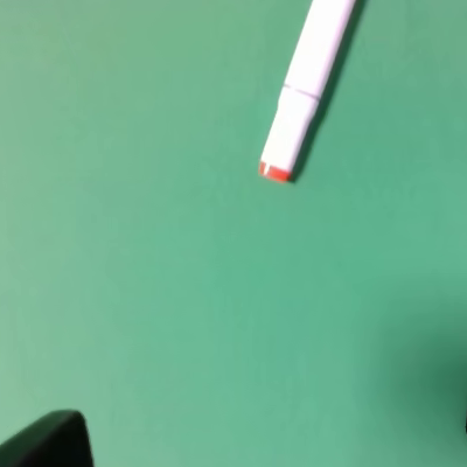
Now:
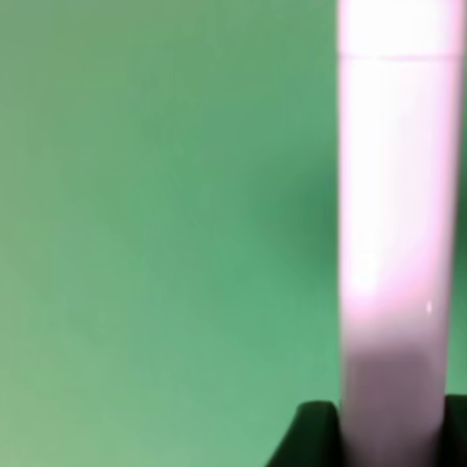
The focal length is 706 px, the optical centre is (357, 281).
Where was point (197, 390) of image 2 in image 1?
[267, 48]
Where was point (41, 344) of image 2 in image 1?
out of view
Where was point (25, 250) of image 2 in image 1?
out of view
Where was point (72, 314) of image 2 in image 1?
out of view
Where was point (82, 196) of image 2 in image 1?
out of view
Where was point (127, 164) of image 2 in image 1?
out of view
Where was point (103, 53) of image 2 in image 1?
out of view
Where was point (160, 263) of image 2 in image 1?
out of view
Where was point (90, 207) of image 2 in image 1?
out of view
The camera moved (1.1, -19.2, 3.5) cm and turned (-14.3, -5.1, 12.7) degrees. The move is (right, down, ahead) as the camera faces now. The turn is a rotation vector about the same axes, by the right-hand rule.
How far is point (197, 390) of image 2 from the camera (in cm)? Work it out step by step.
In image 1: (267, 48)
Lens distortion: small
With the camera's turn undone = (267, 48) rotated by (14.3, 5.1, -12.7) degrees = (248, -141)
Parallax in y = -141 - 390 = -531 px
Pixels from centre = -141 - 281 = -422 px
Depth = (focal length · move down - pixels from centre · move ahead) / parallax = (706 · (-19.2) - (-422) · 3.5) / (-531) = (-13555.2 - (-1477)) / (-531) = -12078.2 / (-531) = 22.7 cm
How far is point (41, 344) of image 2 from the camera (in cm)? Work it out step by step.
In image 1: out of view, so can't triangulate
Depth by eye ≈ 22.2 cm
